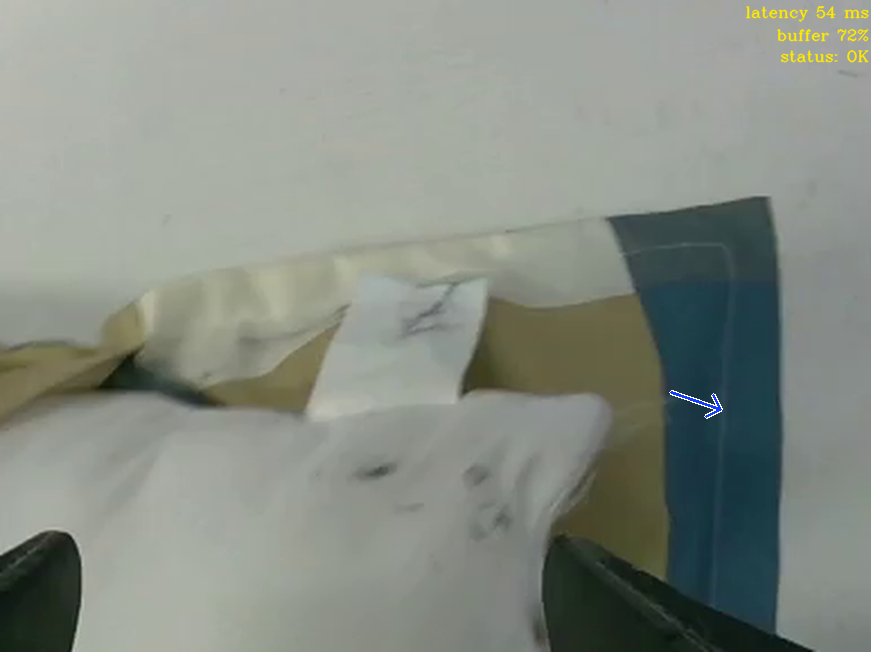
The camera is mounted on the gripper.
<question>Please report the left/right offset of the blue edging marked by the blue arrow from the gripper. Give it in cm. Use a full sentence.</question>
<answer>The arm's lateral step to align the jaws with the blue edging marked by the blue arrow is 14.3 cm right.</answer>
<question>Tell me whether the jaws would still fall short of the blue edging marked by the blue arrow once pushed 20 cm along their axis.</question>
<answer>no</answer>
